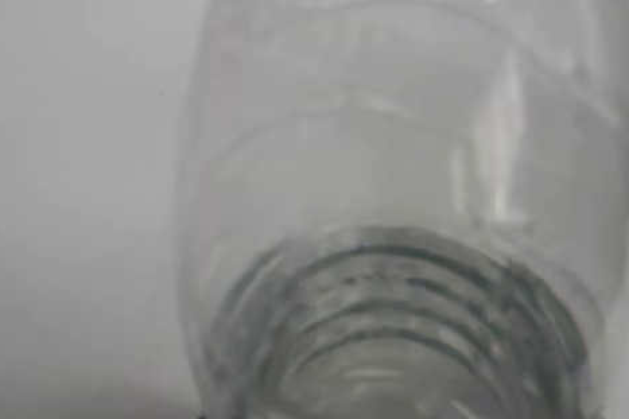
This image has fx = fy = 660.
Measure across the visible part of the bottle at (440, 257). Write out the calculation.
True size: about 17.1 cm
Endpoints: (179, 257), (624, 257)
Size in pixels = 624 - 179 = 445 px
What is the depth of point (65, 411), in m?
0.194
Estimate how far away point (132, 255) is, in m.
0.248
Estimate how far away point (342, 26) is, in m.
0.416
